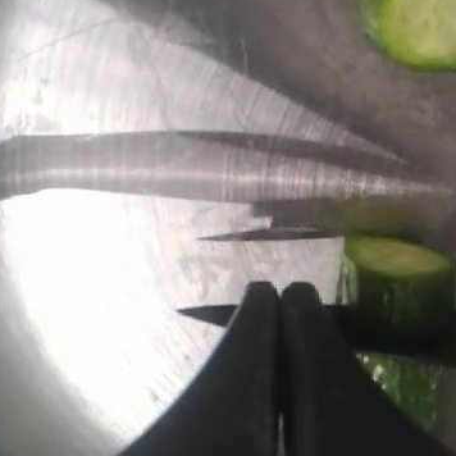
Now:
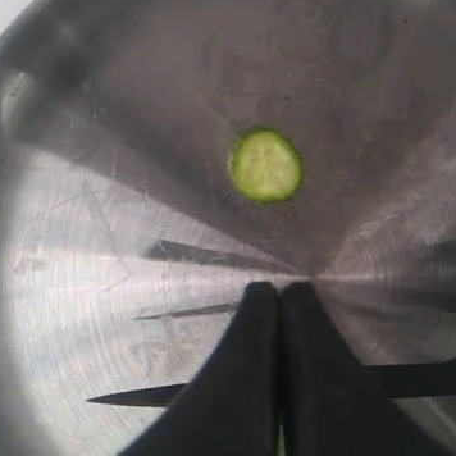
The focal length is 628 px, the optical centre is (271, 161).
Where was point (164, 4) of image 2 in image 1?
out of view
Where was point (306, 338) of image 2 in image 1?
on the gripper
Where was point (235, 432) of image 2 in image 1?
on the gripper
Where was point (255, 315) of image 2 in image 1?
on the gripper
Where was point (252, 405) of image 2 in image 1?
on the gripper
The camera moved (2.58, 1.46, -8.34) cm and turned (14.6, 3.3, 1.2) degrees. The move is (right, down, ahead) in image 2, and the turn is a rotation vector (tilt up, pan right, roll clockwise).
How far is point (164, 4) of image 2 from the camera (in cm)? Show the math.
Same point in image 1: out of view, so can't triangulate
Depth by eye ≈ 21.2 cm
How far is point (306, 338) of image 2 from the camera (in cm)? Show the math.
Same point in image 1: it moves with the camera, so can't triangulate
Depth by eye ≈ 9.2 cm
